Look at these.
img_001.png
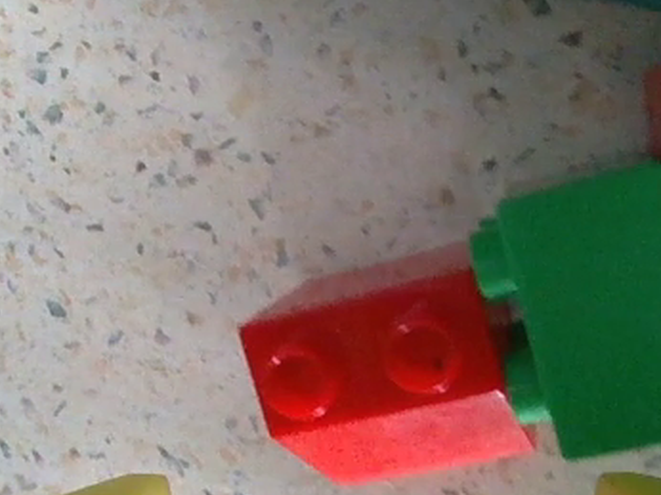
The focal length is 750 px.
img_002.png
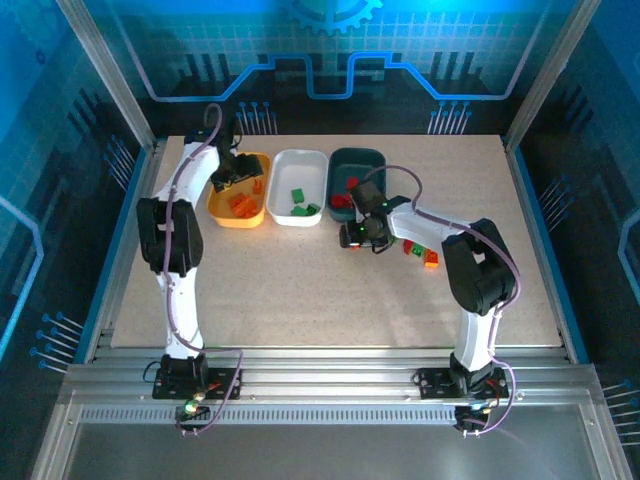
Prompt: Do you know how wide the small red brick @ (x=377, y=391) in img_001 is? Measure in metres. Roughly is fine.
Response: about 0.03 m

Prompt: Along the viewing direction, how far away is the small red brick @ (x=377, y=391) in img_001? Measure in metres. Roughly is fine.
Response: about 0.09 m

